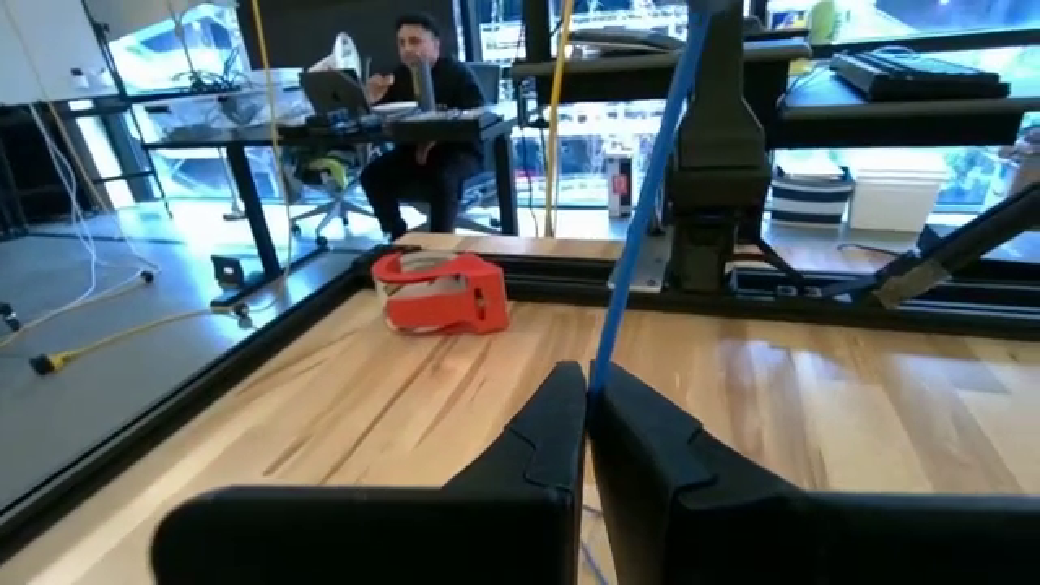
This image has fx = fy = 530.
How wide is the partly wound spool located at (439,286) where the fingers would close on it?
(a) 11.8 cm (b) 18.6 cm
a
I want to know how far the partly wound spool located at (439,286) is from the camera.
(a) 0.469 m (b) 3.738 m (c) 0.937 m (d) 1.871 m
a
